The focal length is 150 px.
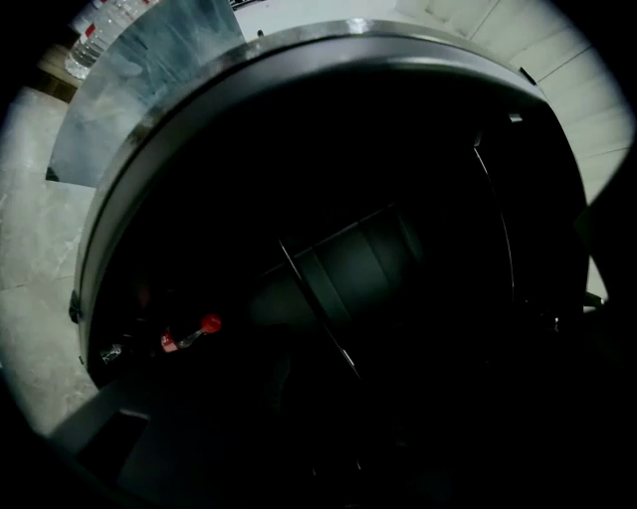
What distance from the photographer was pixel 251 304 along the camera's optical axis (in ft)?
1.09

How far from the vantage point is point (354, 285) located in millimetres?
337

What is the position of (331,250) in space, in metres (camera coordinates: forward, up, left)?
(0.333, 0.007, -0.024)

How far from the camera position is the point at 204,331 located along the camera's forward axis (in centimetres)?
17.0

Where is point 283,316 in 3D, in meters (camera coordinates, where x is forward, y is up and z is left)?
(0.333, -0.150, 0.089)

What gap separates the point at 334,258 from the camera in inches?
13.14

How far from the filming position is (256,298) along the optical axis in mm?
331

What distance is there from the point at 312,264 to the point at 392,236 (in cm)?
19.7

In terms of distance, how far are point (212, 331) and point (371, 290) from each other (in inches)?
12.61

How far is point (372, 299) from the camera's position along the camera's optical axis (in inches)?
13.30

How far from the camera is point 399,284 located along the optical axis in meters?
0.33

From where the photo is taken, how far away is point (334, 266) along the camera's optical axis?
1.099ft

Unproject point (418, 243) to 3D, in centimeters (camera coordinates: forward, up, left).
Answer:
(32.5, 2.5, -23.5)

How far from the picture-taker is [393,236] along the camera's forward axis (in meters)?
0.33
